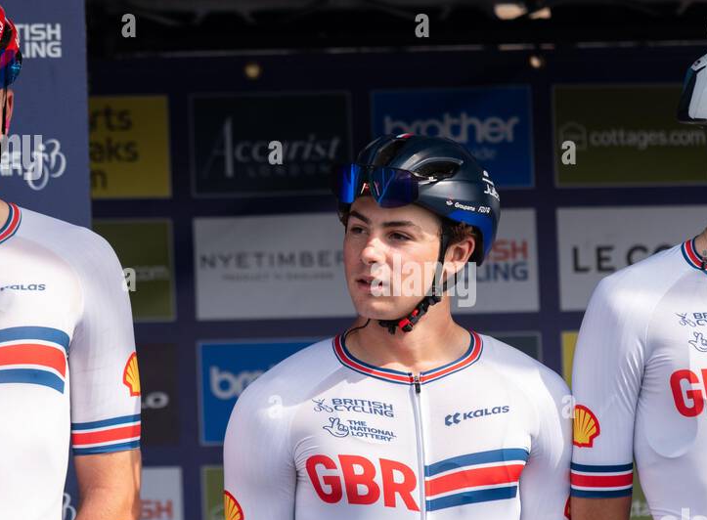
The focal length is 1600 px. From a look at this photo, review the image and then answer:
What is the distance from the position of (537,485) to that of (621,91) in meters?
2.88

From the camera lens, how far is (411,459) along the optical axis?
155 inches

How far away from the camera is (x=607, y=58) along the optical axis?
21.4ft

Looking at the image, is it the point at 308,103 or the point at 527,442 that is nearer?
the point at 527,442

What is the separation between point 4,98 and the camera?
13.4 ft

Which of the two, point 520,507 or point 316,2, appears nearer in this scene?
point 520,507

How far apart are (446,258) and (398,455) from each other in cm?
51

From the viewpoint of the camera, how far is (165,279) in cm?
654

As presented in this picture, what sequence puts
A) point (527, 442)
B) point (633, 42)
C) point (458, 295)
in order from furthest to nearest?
1. point (633, 42)
2. point (458, 295)
3. point (527, 442)

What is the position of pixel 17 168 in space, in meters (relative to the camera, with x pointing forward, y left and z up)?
(4.52, 0.94, 0.25)

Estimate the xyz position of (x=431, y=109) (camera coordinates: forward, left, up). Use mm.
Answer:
(6523, -318, 609)

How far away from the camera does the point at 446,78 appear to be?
6.52 meters

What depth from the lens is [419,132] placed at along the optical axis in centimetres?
656

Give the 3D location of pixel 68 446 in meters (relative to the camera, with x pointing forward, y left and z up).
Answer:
(4.11, 0.73, -0.48)

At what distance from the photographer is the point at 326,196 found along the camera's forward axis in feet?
21.3

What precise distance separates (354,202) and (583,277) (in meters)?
2.68

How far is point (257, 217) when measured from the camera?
6.51 meters

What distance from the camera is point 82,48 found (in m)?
4.57

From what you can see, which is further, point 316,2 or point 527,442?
point 316,2

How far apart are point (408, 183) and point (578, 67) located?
276cm

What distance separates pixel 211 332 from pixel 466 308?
104 cm

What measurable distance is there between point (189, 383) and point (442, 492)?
9.08 feet

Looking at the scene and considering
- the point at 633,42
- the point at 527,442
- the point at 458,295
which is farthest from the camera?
the point at 633,42
